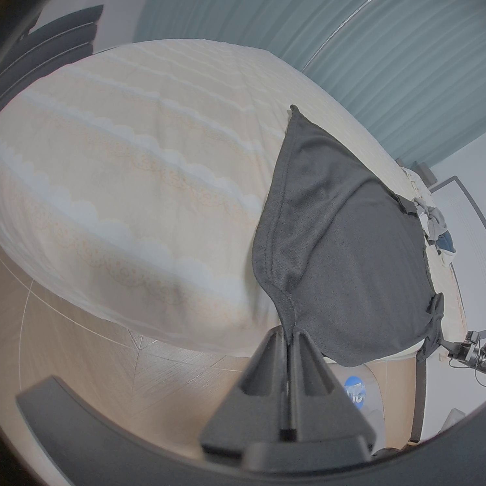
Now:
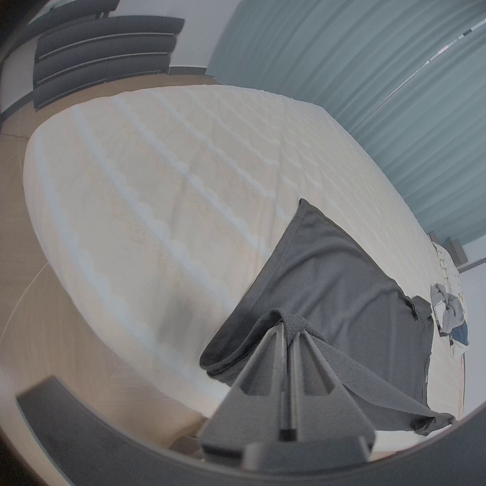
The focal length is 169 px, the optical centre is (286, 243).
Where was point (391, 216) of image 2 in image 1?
[360, 139]
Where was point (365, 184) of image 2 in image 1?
[329, 111]
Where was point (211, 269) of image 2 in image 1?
[215, 169]
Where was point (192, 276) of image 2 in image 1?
[196, 178]
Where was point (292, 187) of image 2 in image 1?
[267, 106]
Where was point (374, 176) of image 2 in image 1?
[335, 106]
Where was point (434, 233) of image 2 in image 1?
[400, 159]
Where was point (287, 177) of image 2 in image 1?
[258, 99]
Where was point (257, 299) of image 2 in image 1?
[272, 192]
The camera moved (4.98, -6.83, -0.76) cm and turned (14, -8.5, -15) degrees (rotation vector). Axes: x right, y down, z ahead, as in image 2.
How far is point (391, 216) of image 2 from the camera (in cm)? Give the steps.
In image 1: (360, 139)
Lens distortion: too large to triangulate
Estimated depth ≈ 65.0 cm
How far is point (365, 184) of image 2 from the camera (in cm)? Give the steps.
In image 1: (329, 111)
Lens distortion: too large to triangulate
Estimated depth ≈ 61.4 cm
